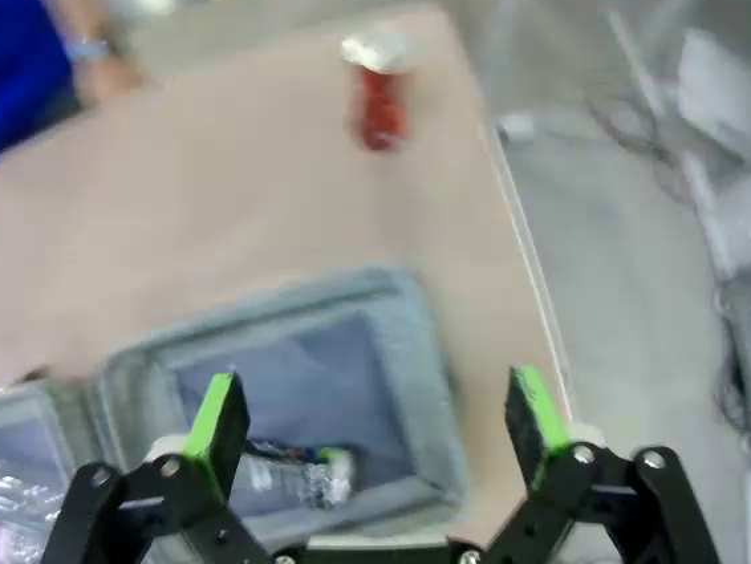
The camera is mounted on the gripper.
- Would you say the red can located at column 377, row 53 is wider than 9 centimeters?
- no
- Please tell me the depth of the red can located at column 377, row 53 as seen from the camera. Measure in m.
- 0.370 meters
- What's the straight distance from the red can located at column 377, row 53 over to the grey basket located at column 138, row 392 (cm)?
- 37.6 centimeters
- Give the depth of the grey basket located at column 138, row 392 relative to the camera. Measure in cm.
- 41.5 centimeters
